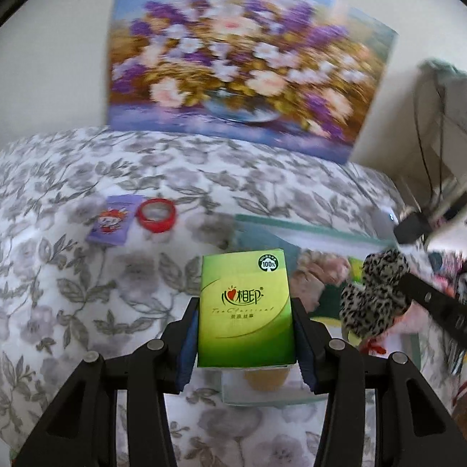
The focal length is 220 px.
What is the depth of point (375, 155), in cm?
51.4
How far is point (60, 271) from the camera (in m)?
0.223
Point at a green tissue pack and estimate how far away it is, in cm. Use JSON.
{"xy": [245, 315], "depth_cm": 10.2}
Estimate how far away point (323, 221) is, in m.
0.362
